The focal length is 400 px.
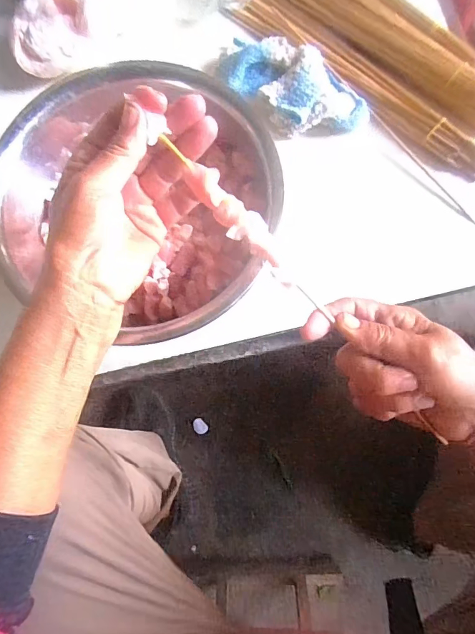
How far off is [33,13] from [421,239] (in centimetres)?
43.4

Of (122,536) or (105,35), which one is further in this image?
(105,35)

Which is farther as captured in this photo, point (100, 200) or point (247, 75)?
point (247, 75)

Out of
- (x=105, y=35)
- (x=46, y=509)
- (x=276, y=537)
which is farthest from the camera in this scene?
(x=276, y=537)

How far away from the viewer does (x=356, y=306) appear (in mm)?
267

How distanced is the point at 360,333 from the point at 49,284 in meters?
0.19

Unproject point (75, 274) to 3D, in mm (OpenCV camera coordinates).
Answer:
(-94, -25, 233)

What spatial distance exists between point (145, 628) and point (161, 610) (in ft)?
0.06

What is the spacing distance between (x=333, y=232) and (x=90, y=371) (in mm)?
272

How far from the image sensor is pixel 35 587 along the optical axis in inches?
11.47

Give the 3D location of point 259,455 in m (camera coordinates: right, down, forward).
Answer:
(0.041, 0.259, 0.751)

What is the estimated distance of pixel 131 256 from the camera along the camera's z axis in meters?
0.26

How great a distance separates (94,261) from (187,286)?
0.12m

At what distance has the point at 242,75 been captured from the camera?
1.294ft

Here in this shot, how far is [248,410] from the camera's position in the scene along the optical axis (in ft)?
2.50

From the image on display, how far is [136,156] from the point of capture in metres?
0.23

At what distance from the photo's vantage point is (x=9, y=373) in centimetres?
23.9

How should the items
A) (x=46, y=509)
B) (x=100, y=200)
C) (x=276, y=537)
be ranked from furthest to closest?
(x=276, y=537) → (x=46, y=509) → (x=100, y=200)

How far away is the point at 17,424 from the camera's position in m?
0.24

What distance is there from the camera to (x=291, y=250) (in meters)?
0.41

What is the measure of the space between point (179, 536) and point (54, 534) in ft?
1.49

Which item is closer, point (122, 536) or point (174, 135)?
point (174, 135)

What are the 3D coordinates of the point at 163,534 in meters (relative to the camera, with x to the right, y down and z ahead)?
(-0.129, 0.378, 0.699)
